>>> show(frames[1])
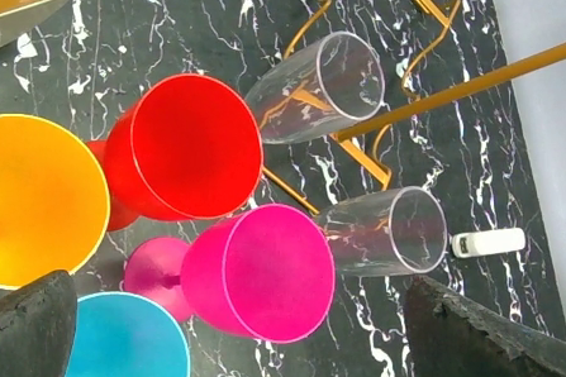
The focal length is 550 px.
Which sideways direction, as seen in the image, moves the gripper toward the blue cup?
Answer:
left
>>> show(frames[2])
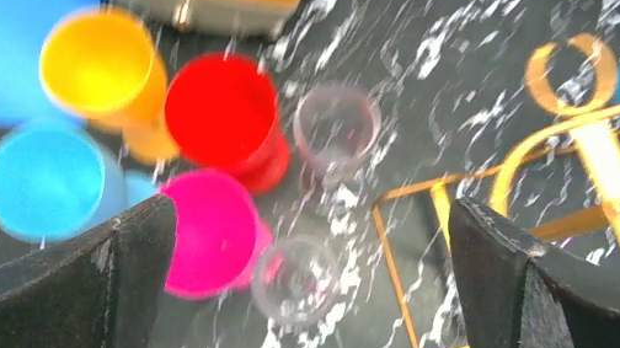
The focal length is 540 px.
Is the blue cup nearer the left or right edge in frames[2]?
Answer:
left
